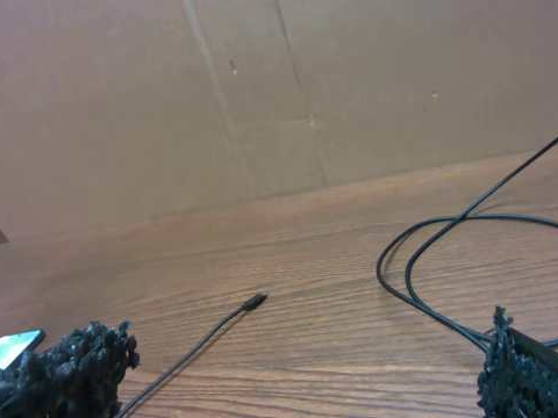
The cardboard wall at x=288, y=93 sits 0.603 m from the camera.
Looking through the camera, the spot at x=90, y=172 is about 0.797 m away.
Between the cardboard wall at x=288, y=93 and the spot at x=64, y=359, the distance is 0.572 m.
From the spot at x=57, y=232 to the spot at x=264, y=318 it is 0.716 m.
From where the picture was taken, the spot at x=64, y=359 is about 0.076 m away.
The distance between the camera and the spot at x=499, y=57 comes out to 0.492 m.
When the spot at x=57, y=232 and the spot at x=520, y=156 are compared by distance to the camera, the closer is the spot at x=520, y=156.
The distance from the camera to the spot at x=264, y=318 is 0.397 m.
